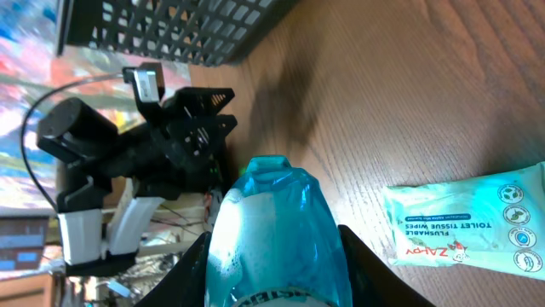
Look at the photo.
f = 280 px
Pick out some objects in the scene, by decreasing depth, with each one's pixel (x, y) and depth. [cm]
1. black plastic basket: [205, 32], 41.6 cm
2. teal wet wipes pack: [496, 223], 20.3 cm

